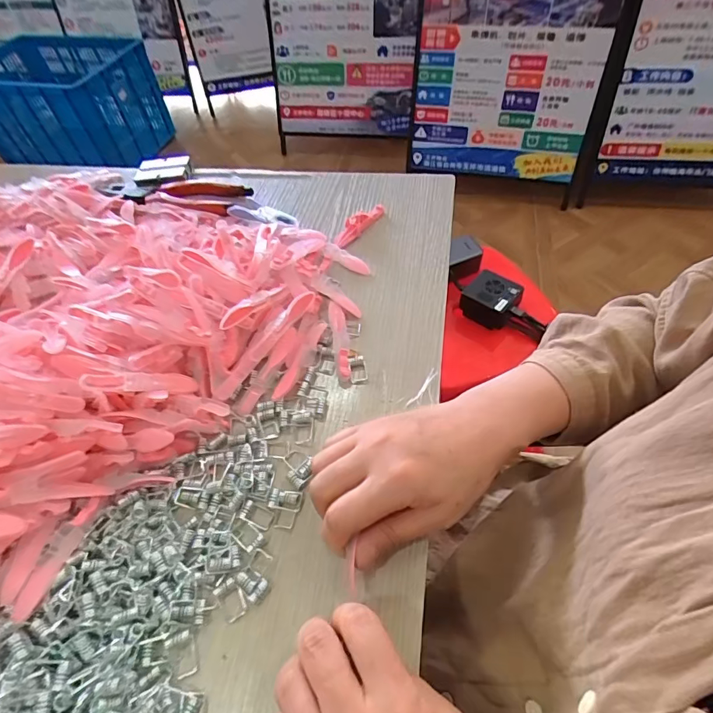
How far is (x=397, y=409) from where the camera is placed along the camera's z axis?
1.128 ft

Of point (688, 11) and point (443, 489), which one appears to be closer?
point (443, 489)

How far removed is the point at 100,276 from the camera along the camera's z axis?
1.376 feet

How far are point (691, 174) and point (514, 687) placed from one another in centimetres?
194.2

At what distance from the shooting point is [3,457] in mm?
277

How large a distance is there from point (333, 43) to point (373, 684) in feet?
6.725

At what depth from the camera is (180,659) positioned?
25.4 centimetres

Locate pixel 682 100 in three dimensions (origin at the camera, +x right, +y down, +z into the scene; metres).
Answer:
(1.116, -0.876, 1.518)

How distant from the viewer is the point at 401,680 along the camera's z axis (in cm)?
19.4

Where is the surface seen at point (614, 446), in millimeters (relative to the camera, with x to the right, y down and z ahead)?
(145, 51, 250)

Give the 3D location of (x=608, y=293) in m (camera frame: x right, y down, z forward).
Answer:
(0.851, -0.212, 1.499)

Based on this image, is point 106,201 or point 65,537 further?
point 106,201

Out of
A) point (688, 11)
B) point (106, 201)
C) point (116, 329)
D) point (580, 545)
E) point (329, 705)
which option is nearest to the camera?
point (329, 705)

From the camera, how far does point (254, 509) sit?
0.987 ft

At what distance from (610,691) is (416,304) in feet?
0.961

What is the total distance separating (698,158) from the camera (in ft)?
5.166

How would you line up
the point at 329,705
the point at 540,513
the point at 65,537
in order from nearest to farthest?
1. the point at 329,705
2. the point at 65,537
3. the point at 540,513

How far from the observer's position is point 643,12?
143.5 cm

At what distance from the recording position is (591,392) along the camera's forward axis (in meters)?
0.313

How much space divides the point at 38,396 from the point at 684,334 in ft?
1.427

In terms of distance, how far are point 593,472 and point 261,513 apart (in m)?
0.210

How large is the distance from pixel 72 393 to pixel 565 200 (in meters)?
1.774

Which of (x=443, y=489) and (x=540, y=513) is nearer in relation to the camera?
(x=443, y=489)
